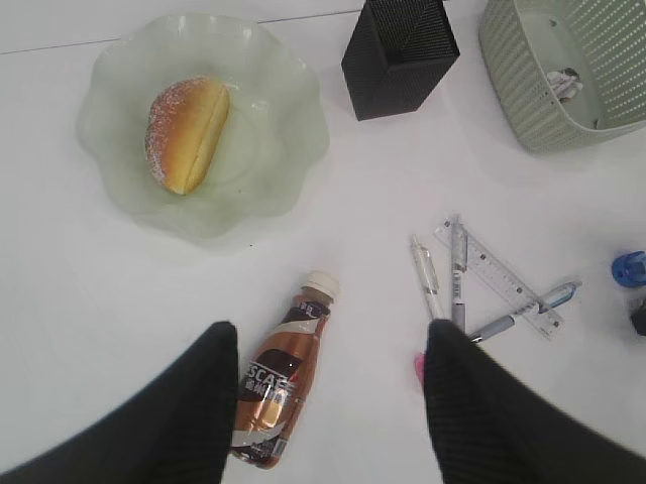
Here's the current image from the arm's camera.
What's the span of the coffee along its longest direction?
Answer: About 16.3 cm
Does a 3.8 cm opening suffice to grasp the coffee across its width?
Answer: No
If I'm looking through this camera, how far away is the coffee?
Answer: About 40.6 cm
